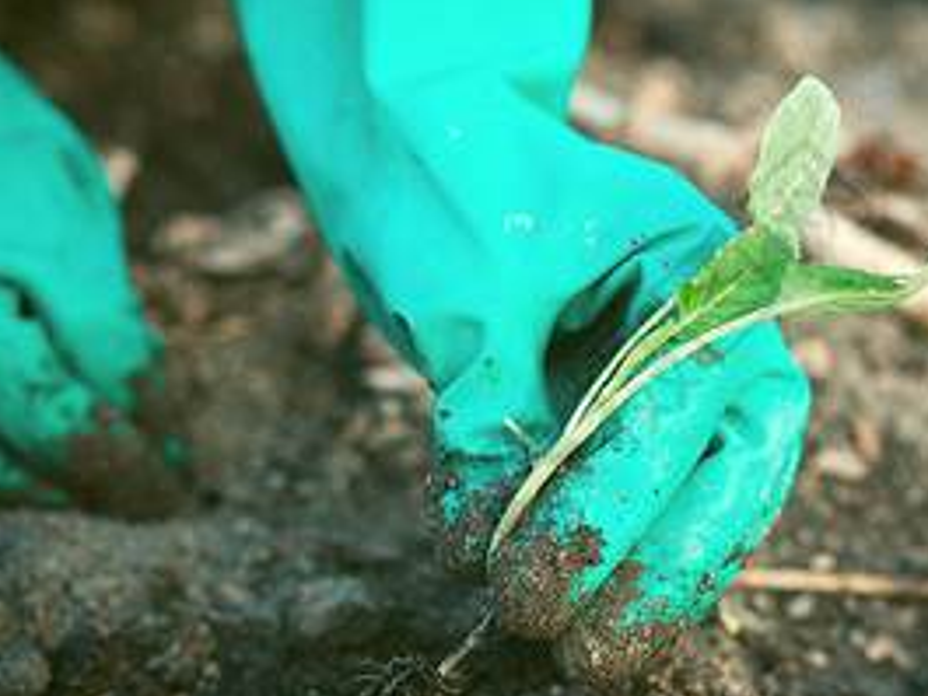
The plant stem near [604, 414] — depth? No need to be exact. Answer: 47 cm
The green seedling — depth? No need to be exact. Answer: 46 cm
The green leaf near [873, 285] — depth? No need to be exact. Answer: 45 cm
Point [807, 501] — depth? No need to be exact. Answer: 61 cm
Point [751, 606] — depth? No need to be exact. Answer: 56 cm
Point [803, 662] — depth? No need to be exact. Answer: 55 cm
